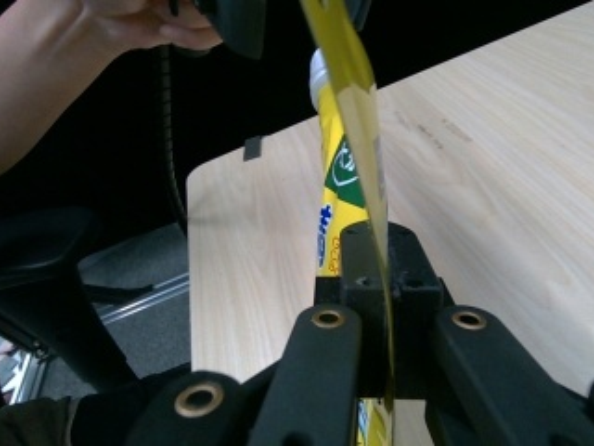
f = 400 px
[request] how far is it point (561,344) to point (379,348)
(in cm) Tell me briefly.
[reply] That's roughly 20 cm.
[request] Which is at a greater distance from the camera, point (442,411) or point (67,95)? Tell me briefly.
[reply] I think point (67,95).
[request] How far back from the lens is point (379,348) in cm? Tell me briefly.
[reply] 8 cm from the camera.
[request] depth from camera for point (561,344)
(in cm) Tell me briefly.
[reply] Around 22 cm.
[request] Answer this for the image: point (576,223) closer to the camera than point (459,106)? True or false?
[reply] True.
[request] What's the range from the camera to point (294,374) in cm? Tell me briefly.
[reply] 6 cm or so.
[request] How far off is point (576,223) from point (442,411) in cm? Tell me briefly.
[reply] Estimated: 26 cm.
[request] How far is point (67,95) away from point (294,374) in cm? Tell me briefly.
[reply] I'd say 33 cm.
